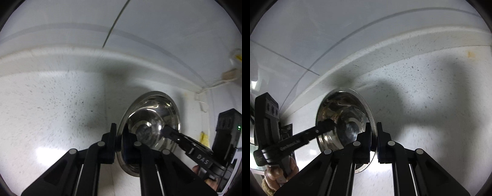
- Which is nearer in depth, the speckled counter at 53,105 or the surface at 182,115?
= speckled counter at 53,105
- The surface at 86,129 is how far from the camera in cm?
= 13.7
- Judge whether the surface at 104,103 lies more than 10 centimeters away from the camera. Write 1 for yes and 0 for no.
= 1
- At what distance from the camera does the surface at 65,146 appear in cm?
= 11.4
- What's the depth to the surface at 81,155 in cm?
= 6.7
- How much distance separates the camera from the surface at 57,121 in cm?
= 11.8
